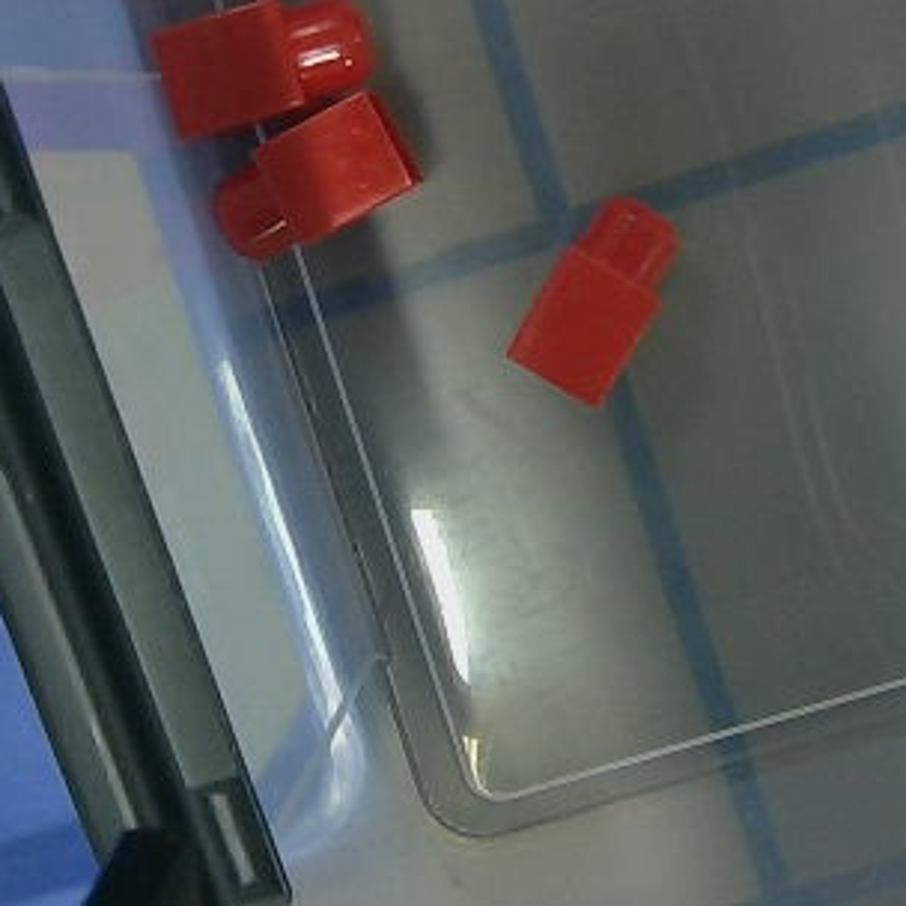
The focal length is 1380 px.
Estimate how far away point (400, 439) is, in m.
0.436
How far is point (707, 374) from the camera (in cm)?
43.2
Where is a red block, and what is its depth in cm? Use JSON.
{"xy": [597, 305], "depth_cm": 38.9}
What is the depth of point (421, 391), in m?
0.434
